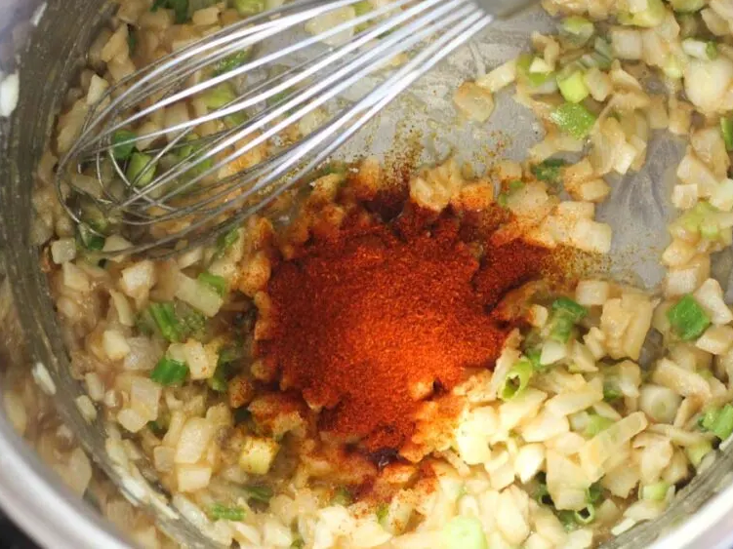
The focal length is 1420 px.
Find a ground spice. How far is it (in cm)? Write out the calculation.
Pixel: (386, 323)
Opposite edges: (280, 382), (532, 247)
Size in pixels = √((532 - 280)² + (382 - 247)²) = 286 px
Real size ≈ 7.0 cm
Depth = focal length × real size / size in pixels = 1420 × 7.0 / 286 = 34.8 cm
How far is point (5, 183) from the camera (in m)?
0.322
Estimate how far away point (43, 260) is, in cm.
33.2
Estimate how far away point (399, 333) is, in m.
0.346
